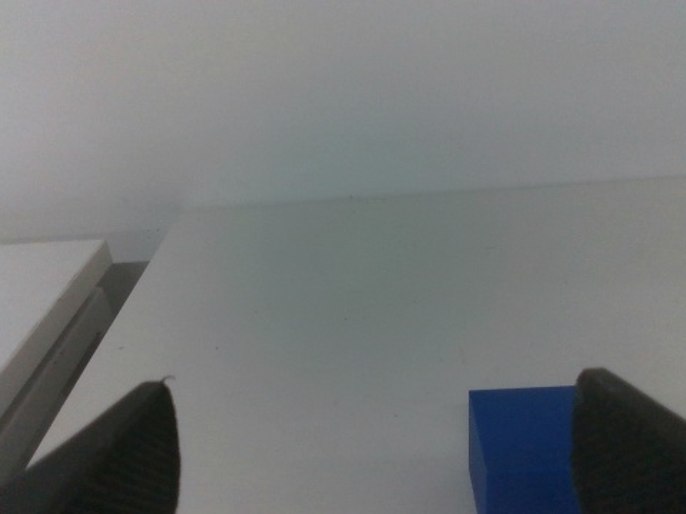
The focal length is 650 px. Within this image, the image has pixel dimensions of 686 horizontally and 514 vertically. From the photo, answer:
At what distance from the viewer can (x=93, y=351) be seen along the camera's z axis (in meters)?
0.542

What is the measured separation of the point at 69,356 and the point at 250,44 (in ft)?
0.981

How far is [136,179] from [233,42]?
0.554 feet

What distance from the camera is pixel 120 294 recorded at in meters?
0.595

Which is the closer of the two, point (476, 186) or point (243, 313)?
point (243, 313)

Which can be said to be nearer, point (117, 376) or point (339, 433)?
point (339, 433)

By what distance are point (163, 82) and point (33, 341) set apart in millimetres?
253

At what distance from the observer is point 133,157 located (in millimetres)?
623

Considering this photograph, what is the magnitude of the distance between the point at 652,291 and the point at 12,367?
1.451 ft

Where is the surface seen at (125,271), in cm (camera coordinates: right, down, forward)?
(-20.8, 1.4, 62.2)

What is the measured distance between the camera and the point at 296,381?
0.400m

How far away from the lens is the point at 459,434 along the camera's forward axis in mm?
349

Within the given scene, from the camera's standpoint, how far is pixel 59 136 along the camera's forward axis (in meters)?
0.615

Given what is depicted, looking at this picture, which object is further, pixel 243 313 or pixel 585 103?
pixel 585 103

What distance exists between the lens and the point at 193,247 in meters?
0.575

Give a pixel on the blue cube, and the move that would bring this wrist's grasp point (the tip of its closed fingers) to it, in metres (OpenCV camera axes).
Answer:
(523, 446), offset (0.071, 0.049, 0.154)

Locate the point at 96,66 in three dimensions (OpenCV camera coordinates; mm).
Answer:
(-219, -170, 581)

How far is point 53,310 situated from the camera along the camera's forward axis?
505 millimetres
